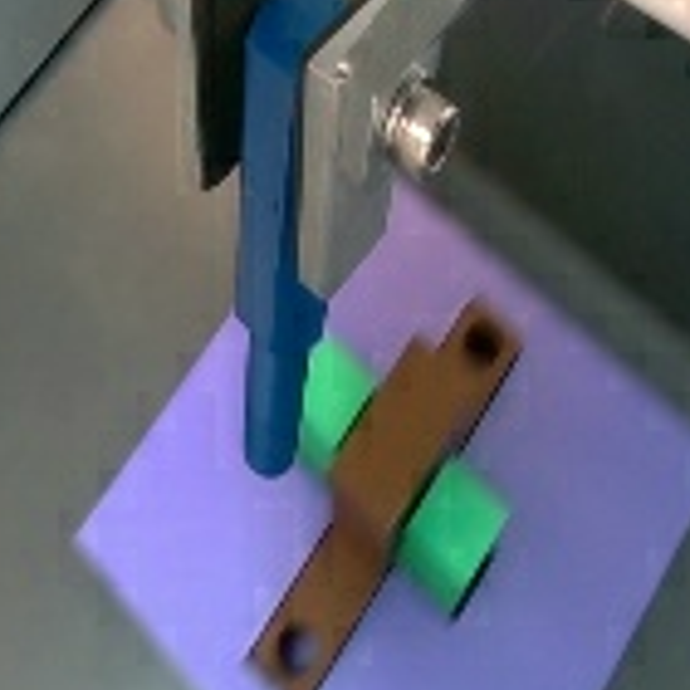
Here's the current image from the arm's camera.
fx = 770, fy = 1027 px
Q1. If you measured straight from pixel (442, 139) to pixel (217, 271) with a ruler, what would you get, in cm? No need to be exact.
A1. My estimate is 38 cm.

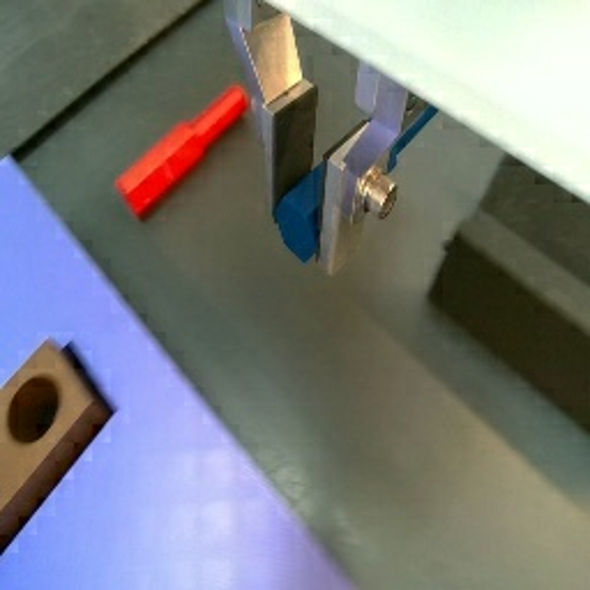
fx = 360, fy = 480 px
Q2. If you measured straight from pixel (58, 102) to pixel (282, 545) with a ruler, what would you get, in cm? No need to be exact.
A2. My estimate is 29 cm.

